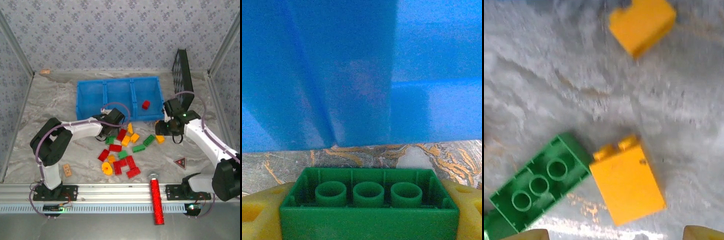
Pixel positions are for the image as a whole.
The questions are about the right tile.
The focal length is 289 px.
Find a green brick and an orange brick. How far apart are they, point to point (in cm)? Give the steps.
Green brick: pixel (540, 180), depth: about 18.7 cm
Orange brick: pixel (627, 180), depth: about 16.0 cm
Offset in the image plane: about 5.5 cm
Depth offset = 18.7 - 16.0 = 2.7 cm
Total distance = sqrt(offset in the image plane^2 + depth offset^2) = sqrt(5.5^2 + 2.7^2) = 6.1 cm
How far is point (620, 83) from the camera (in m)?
0.19
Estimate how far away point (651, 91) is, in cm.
18.4
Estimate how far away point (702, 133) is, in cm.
18.3
